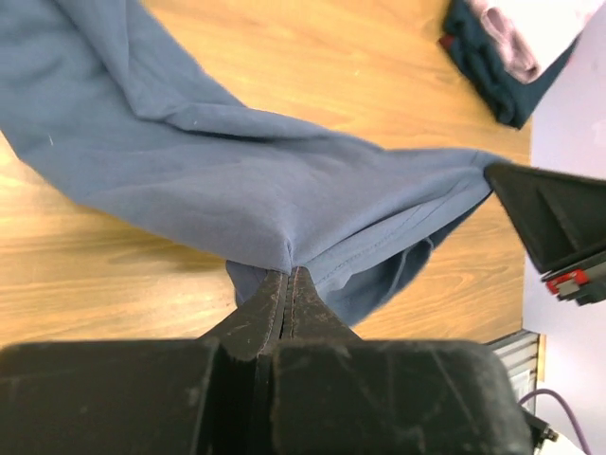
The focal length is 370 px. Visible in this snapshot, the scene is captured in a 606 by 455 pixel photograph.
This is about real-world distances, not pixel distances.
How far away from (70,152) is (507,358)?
716mm

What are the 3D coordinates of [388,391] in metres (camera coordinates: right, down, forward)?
(0.007, 0.013, 0.031)

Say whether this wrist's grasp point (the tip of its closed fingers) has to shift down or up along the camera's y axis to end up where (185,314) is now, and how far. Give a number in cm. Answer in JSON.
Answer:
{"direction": "down", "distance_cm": 5.5}

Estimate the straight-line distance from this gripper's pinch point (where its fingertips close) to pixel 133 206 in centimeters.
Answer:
13.6

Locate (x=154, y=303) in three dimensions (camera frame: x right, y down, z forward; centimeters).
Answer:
(-12.6, 5.9, 30.9)

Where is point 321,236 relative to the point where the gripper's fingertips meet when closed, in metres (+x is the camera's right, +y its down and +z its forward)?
(0.013, -0.015, 0.020)

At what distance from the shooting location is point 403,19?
1.494ft

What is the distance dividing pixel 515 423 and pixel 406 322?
0.491m

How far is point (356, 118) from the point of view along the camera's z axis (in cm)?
42.2

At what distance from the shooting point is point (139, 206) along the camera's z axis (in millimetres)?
231

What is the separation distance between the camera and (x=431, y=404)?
0.030 meters

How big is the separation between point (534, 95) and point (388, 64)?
0.877 ft

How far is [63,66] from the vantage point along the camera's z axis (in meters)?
0.254

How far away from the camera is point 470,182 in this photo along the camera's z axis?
9.69 inches

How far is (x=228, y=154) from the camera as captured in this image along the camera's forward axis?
286 mm

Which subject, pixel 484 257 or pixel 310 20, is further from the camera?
pixel 484 257

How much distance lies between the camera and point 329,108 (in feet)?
1.309

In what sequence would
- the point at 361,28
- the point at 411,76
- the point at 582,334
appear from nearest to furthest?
the point at 361,28, the point at 411,76, the point at 582,334

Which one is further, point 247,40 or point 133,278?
point 247,40

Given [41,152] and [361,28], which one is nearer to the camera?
[41,152]

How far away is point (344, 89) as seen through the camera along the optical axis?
409 millimetres

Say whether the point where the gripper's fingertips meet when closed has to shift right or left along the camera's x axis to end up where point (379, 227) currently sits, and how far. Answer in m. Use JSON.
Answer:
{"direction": "right", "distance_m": 0.046}

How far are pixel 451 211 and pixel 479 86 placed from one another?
1.301ft

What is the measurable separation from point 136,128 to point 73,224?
0.085m

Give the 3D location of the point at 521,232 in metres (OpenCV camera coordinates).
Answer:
(0.137, 0.000, 0.234)

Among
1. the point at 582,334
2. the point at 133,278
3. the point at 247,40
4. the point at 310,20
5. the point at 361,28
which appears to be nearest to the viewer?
the point at 133,278

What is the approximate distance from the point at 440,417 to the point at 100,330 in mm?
315
